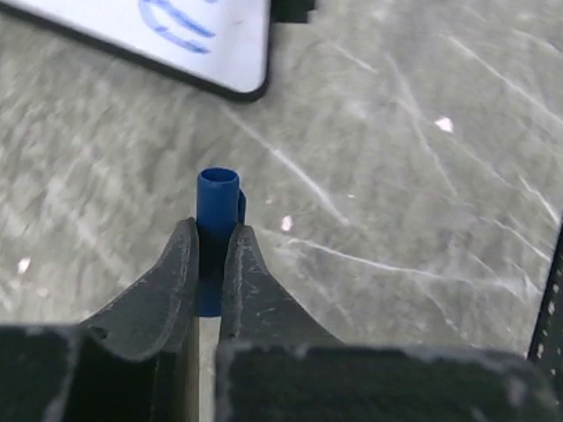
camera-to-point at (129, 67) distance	32 centimetres
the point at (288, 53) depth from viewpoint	32 centimetres
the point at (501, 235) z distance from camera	29 centimetres
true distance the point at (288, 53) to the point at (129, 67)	10 centimetres
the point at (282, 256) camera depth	29 centimetres
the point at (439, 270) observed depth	29 centimetres
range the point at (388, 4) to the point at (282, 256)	17 centimetres
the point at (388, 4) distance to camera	33 centimetres
